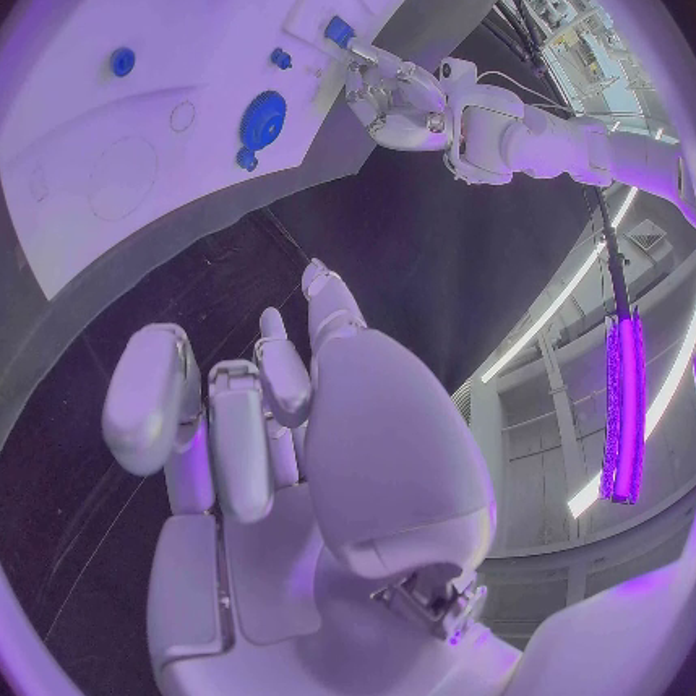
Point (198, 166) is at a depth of 6.5 in.
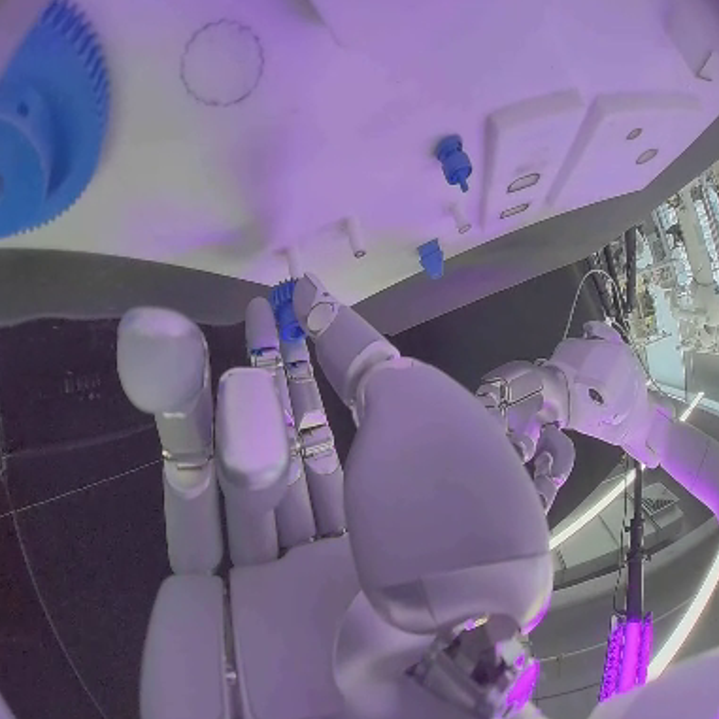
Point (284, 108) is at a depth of 2.8 in.
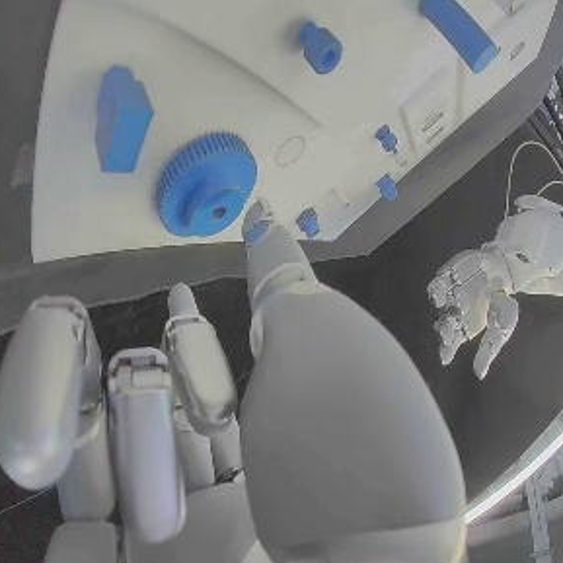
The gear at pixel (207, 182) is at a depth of 5.1 in.
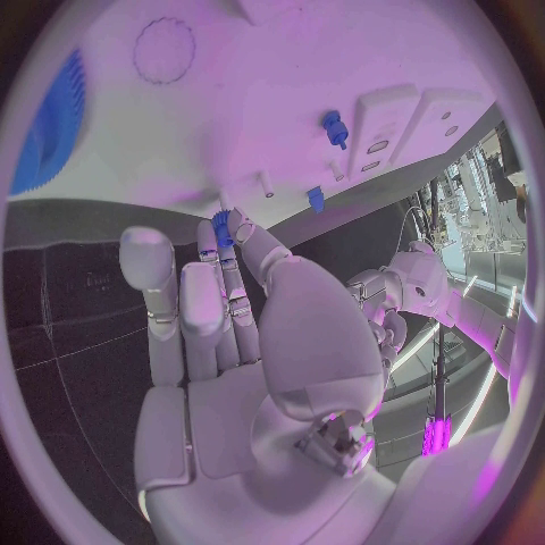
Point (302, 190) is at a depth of 7.4 in.
